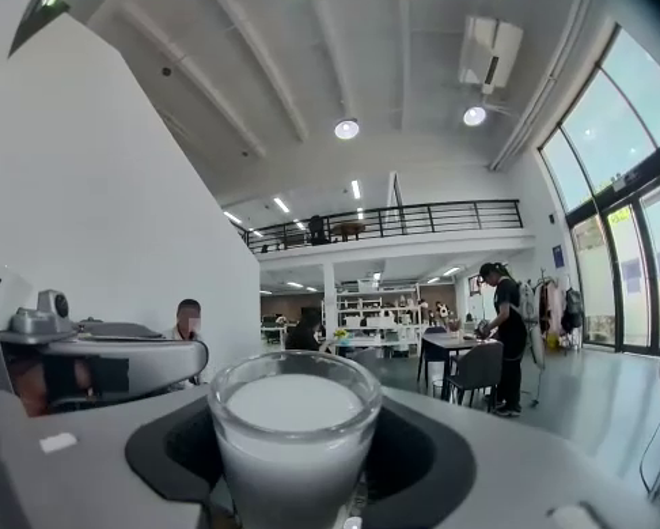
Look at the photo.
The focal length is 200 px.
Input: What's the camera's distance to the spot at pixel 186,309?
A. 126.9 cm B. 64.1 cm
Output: A. 126.9 cm
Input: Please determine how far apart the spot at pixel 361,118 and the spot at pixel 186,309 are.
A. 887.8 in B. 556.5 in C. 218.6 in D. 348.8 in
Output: C. 218.6 in
